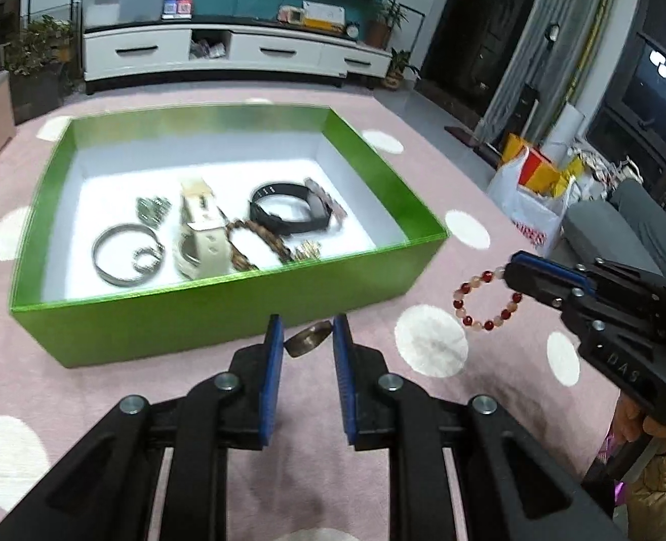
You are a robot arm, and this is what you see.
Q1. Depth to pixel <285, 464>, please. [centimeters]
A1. around 15.5 cm

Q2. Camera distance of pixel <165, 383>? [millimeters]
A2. around 162 mm

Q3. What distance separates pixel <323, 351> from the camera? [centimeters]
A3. around 21.1 cm

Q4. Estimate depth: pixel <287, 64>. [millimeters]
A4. around 1597 mm

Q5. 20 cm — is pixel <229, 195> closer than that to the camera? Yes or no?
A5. no

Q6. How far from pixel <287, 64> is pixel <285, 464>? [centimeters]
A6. around 200.6 cm

